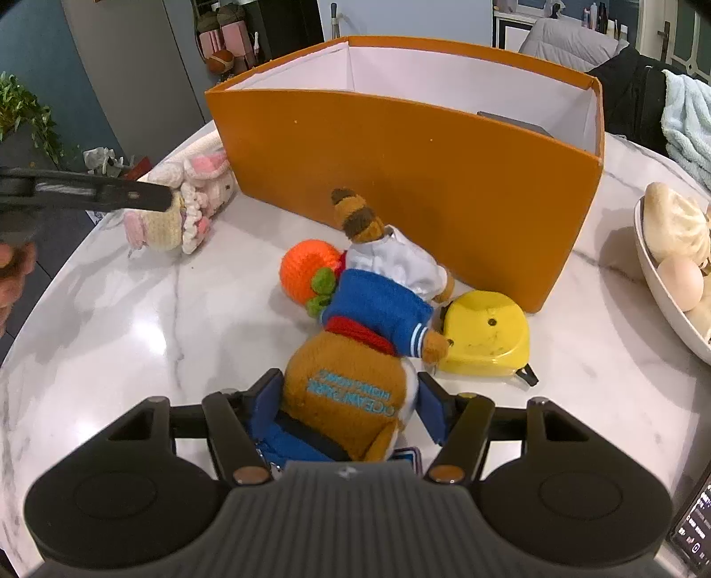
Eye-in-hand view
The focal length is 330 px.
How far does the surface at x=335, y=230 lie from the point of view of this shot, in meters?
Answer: roughly 0.264 meters
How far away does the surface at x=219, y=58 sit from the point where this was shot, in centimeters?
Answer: roughly 190.4 centimeters
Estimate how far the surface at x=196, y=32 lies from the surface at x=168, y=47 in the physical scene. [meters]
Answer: roughly 0.372 meters
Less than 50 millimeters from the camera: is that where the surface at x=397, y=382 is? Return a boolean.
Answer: false
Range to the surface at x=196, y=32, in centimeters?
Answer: roughly 178.8 centimeters
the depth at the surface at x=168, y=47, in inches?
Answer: roughly 63.0 inches
